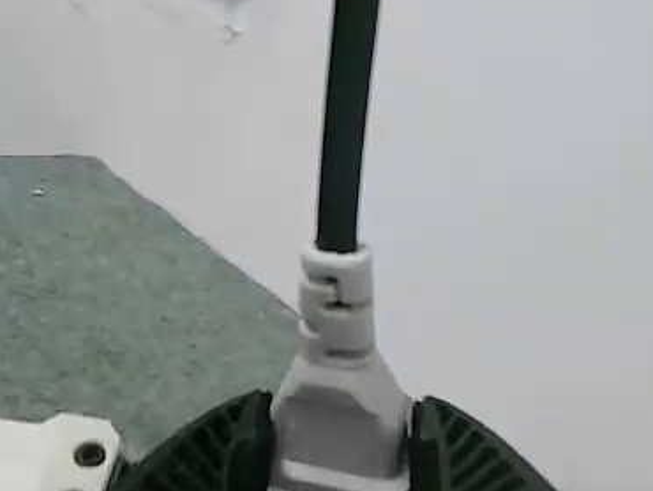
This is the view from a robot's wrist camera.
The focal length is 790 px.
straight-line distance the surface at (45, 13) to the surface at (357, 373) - 86.9 centimeters.
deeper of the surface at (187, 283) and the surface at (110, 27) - The surface at (110, 27).
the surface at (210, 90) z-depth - 73.4 centimeters.
